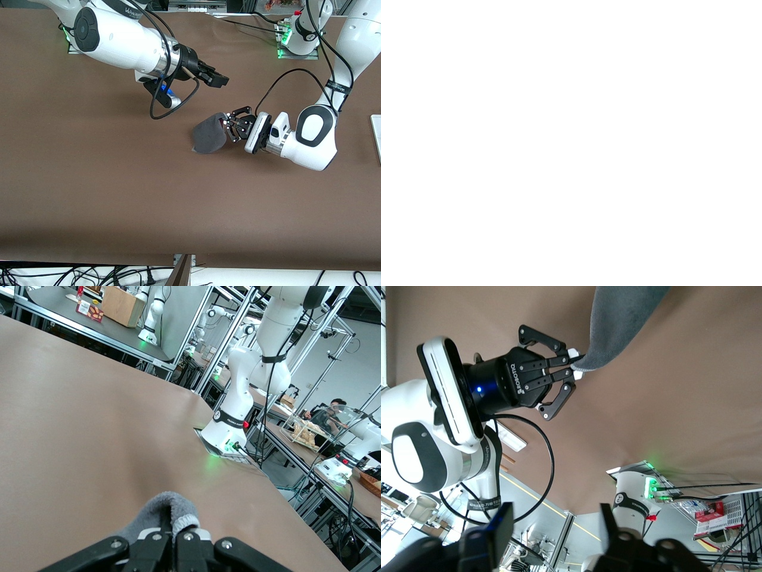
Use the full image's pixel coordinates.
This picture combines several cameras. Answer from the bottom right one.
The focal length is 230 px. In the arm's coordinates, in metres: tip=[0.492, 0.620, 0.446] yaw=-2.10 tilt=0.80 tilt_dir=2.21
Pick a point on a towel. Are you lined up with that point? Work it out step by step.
Towel: at (619, 321)
Where the gripper would land if it went straight down: (631, 340)
Offset right in the image ~ -0.020 m
Offset up in the image ~ 0.028 m
Image right, in the arm's axes = (cos(yaw), sin(yaw)) = (cos(-2.10), sin(-2.10)) = (-0.505, -0.863)
Image up, in the arm's axes = (-sin(yaw), cos(yaw)) = (0.863, -0.505)
Move = offset right * image right + offset up * image up = -0.020 * (-0.505, -0.863) + 0.028 * (0.863, -0.505) = (0.034, 0.003) m
Target = tip + move = (0.492, 0.620) + (0.034, 0.003) = (0.526, 0.623) m
Distance to move = sqrt(0.034**2 + 0.003**2) = 0.034 m
Lined up (within 0.02 m)? 0.034 >= 0.02, so no
